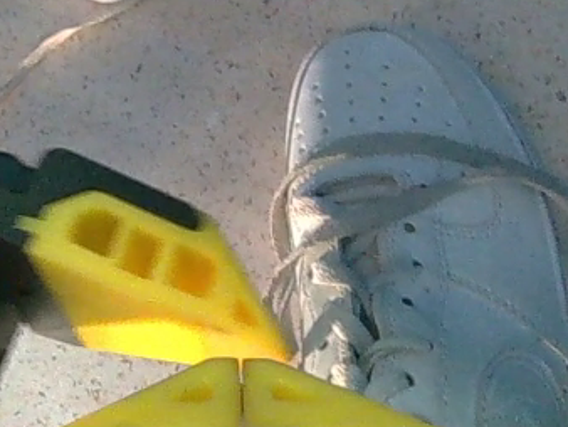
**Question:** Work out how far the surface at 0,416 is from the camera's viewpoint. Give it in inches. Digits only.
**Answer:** 14.5

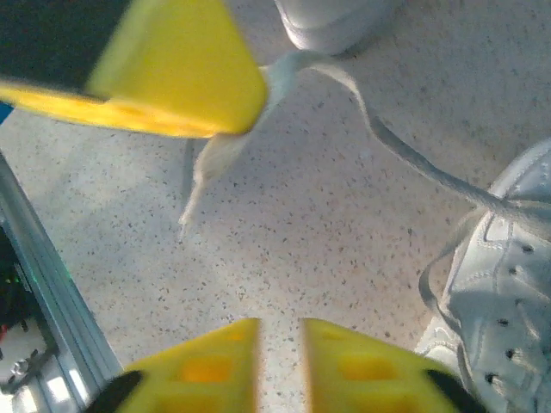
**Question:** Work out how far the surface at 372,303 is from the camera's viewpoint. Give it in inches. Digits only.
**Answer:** 9.5

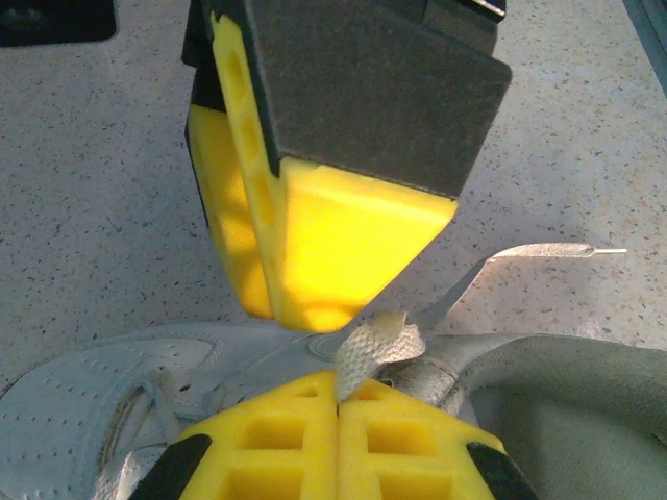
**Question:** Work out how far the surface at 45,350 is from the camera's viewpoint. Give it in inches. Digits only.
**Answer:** 8.9

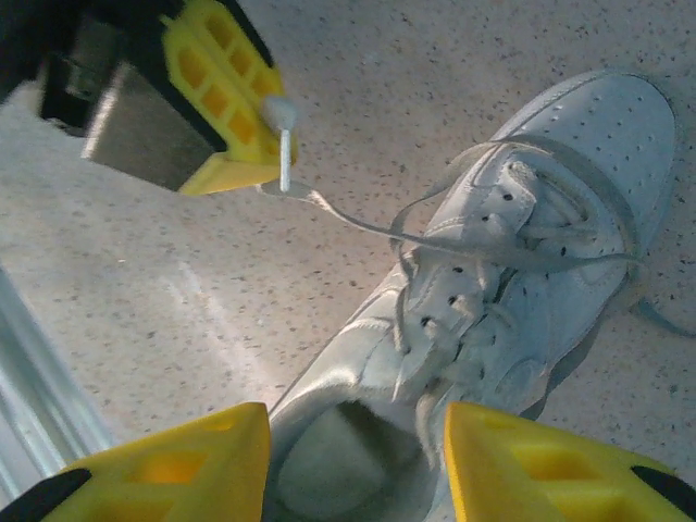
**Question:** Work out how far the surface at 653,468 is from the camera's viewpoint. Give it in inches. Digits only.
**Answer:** 2.5

